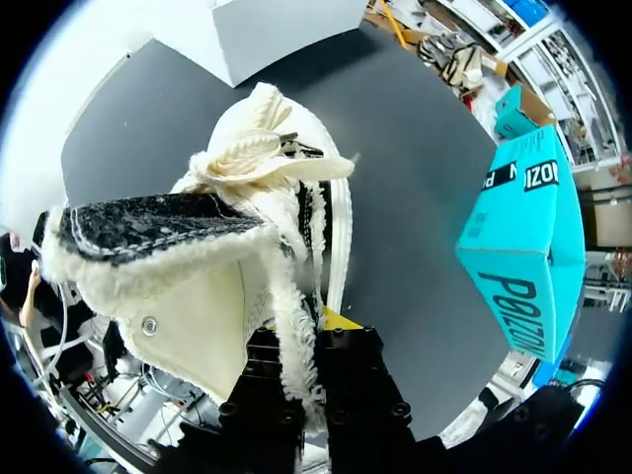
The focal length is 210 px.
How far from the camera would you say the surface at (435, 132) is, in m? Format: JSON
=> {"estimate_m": 0.262}
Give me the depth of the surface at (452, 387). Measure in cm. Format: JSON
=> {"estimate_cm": 26.1}
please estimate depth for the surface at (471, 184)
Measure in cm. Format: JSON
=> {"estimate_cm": 26.9}
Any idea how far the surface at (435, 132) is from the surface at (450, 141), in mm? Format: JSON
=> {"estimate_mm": 33}
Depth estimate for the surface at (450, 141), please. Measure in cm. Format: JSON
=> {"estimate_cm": 26.6}
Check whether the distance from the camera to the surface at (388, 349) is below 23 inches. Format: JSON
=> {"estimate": true}
